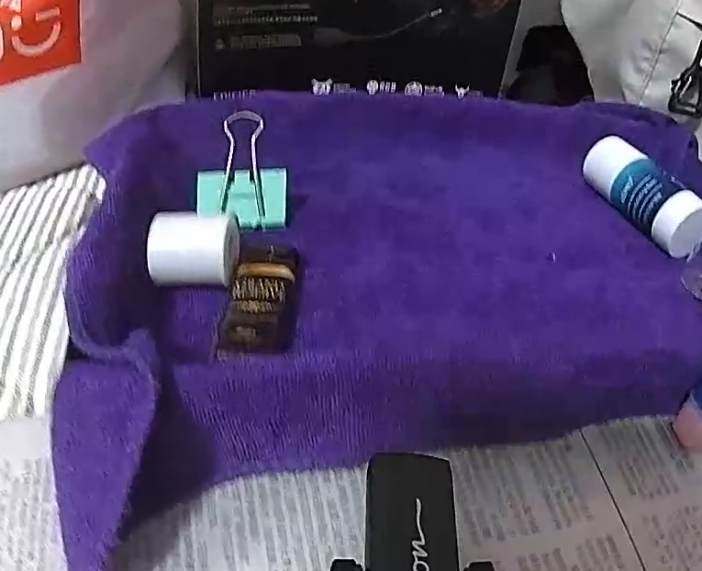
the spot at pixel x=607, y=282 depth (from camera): 24.6 cm
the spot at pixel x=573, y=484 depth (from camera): 16.5 cm
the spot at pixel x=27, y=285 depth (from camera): 23.6 cm
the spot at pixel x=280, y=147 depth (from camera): 30.5 cm
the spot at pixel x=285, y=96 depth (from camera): 30.5 cm
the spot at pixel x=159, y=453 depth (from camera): 14.1 cm
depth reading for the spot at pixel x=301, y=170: 30.2 cm
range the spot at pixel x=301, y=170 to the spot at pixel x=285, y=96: 4.6 cm
